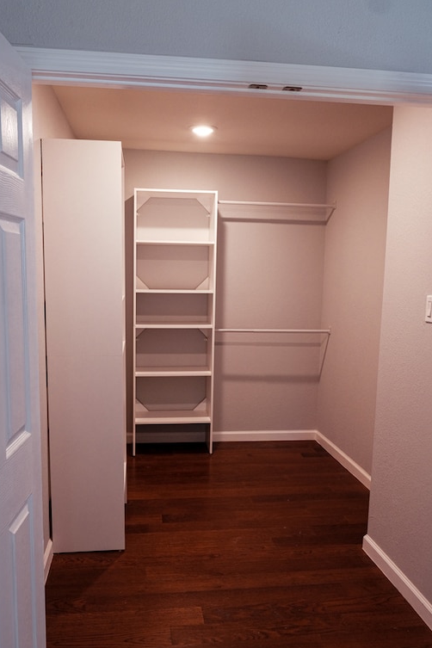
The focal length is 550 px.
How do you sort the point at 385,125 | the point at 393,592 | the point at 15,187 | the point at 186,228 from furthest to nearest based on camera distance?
the point at 186,228 > the point at 385,125 > the point at 393,592 > the point at 15,187

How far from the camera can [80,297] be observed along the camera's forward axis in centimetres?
270

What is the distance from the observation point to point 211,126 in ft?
11.9

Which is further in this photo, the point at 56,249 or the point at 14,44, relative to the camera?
the point at 56,249

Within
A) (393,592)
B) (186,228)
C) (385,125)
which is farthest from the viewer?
(186,228)

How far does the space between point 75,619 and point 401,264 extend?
6.96 feet

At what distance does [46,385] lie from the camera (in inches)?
106

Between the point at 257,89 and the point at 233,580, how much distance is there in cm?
211

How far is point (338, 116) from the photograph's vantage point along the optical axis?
328 cm

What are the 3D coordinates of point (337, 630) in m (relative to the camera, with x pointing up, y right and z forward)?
(-1.26, 0.50, 2.17)

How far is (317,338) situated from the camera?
4.75 metres

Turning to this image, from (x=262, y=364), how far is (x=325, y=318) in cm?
66

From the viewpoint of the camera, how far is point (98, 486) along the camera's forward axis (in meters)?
2.75

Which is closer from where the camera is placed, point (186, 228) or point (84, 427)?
point (84, 427)

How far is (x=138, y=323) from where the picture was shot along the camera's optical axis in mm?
4554

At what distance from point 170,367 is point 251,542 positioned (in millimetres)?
1946

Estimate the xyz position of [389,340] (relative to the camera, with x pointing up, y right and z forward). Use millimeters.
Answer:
(-81, 845, 2651)

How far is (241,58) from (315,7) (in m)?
0.27

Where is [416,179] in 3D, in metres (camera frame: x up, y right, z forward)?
(0.64, 0.88, 2.44)

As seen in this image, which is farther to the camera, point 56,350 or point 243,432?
point 243,432

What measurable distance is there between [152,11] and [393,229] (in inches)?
59.3

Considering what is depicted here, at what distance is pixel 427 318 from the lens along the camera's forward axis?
91.2 inches

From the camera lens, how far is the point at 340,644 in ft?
6.84
